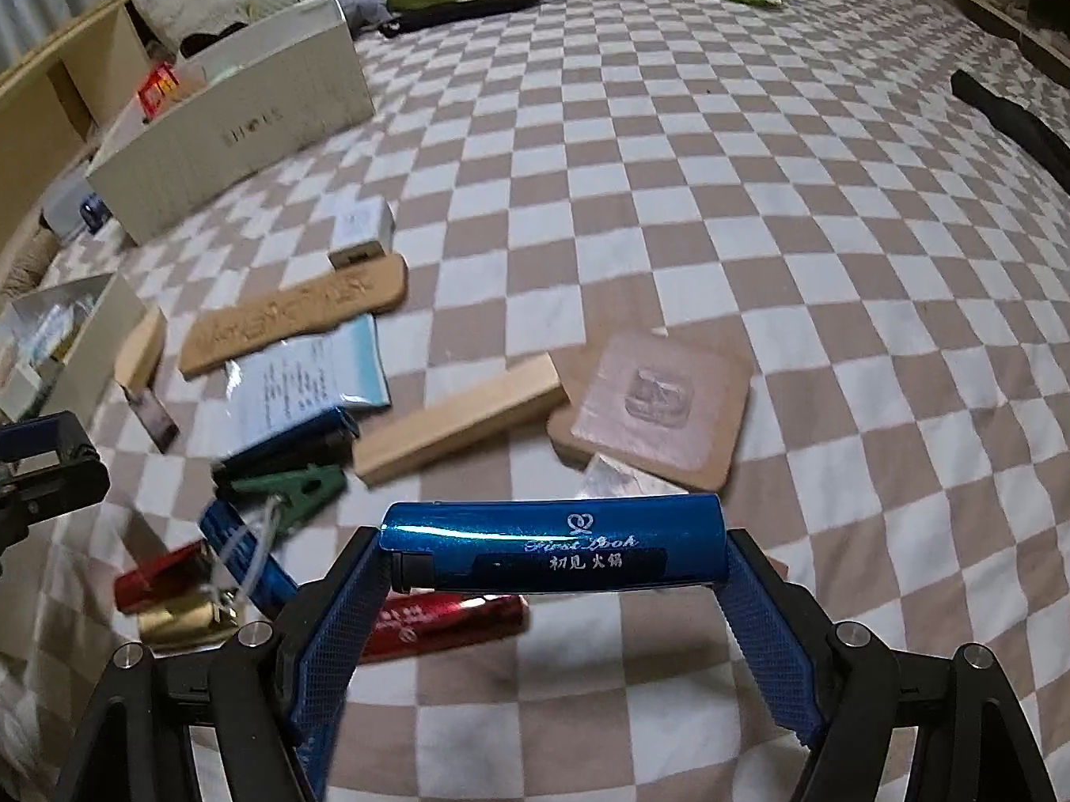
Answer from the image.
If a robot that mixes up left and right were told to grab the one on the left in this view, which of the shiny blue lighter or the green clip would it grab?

the shiny blue lighter

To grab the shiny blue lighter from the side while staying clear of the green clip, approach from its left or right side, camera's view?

right

